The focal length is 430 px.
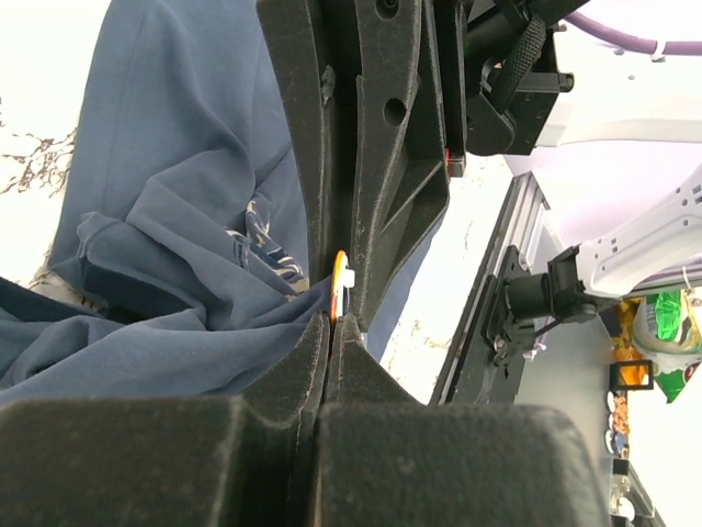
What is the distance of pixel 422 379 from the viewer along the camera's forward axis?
1.513 feet

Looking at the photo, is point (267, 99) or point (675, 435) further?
point (675, 435)

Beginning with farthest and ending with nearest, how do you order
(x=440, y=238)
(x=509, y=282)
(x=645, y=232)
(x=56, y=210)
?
(x=509, y=282) → (x=440, y=238) → (x=645, y=232) → (x=56, y=210)

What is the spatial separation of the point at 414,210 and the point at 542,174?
0.72 m

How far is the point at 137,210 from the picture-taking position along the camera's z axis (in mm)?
247

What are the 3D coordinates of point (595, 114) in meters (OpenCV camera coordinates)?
(0.147, -0.094, 0.260)

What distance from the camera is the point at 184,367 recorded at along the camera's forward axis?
0.560 feet

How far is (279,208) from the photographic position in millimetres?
355

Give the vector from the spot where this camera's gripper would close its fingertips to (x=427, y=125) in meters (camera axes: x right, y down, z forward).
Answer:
(0.035, -0.075, 0.019)

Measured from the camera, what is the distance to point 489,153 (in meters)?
0.27

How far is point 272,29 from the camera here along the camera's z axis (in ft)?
0.47

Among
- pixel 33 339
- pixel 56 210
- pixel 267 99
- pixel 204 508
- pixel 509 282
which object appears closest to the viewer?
pixel 204 508

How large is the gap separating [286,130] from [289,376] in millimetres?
333

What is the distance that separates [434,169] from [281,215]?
200 millimetres

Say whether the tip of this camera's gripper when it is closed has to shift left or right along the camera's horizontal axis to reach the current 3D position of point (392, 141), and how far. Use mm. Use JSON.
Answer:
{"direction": "right", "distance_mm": 19}

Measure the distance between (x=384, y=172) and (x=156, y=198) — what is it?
165 millimetres

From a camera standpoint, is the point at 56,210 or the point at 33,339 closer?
the point at 33,339

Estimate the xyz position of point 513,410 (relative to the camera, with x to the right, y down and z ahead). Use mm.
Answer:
(13, 11, 33)

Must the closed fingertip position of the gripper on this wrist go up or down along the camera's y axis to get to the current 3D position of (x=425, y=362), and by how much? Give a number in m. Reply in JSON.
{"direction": "down", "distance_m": 0.084}

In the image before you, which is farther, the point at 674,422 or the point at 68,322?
the point at 674,422

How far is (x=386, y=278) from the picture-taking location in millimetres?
178

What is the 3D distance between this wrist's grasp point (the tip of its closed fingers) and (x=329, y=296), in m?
0.01

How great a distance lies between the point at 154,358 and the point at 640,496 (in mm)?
1008

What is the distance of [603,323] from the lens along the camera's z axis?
98.1 cm

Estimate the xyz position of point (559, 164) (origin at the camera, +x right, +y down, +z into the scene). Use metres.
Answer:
(0.380, -0.193, 0.788)

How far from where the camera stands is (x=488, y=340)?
0.57 m

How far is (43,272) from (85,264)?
29mm
